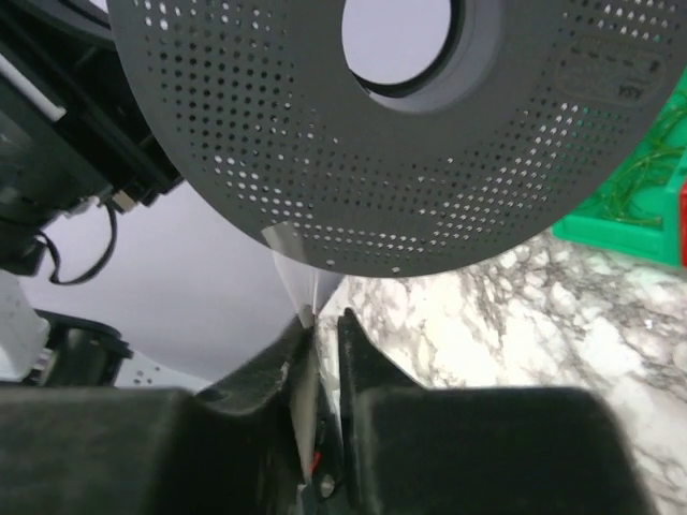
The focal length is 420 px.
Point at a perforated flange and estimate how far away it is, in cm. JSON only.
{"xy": [425, 181], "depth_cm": 16.5}
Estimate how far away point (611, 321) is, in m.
0.380
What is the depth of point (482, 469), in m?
0.030
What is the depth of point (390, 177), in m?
0.163
